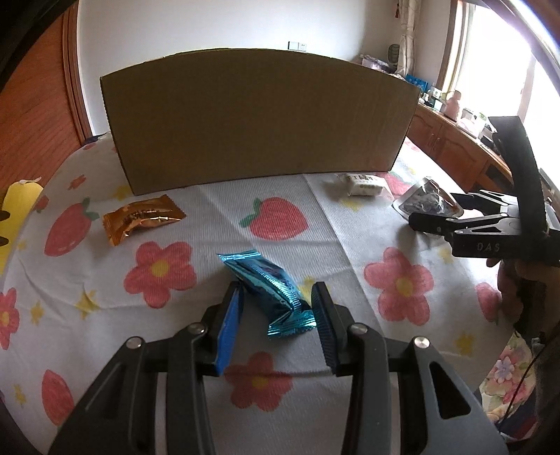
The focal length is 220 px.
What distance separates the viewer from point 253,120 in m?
0.153

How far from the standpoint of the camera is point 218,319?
0.082 metres

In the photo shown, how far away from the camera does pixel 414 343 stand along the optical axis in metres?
0.062

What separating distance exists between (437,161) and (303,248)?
141.8cm

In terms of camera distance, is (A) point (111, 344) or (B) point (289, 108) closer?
(A) point (111, 344)

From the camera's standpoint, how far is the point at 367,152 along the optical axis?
0.689 feet

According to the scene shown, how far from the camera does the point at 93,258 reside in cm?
12.3

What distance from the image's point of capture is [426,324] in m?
0.115

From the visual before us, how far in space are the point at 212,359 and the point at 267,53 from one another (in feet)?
0.581

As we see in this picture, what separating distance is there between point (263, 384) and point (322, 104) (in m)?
0.201

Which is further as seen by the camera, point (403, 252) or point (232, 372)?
point (403, 252)

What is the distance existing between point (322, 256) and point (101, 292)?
0.161 meters

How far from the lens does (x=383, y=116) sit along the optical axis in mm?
176

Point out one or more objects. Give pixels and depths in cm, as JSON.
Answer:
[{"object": "flower-print cloth", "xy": [287, 410], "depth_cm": 8.1}, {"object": "cardboard box", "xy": [259, 119], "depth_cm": 15.4}, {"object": "orange packet", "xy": [142, 219], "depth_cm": 13.6}]

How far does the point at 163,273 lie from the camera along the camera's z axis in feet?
0.415

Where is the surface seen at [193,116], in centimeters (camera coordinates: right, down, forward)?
(-6.3, -8.7, 13.6)

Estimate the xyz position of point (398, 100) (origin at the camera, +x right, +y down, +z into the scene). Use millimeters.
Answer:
(123, -133, 163)

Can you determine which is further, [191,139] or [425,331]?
[191,139]
